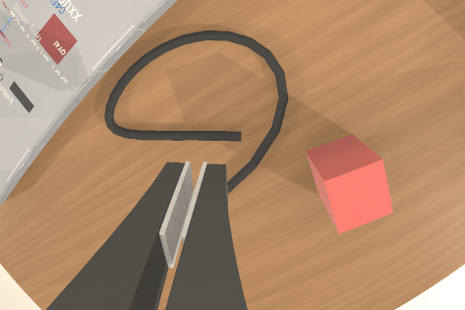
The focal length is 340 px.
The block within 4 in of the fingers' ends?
Yes.

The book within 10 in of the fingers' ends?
Yes.

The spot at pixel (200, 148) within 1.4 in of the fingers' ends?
No.

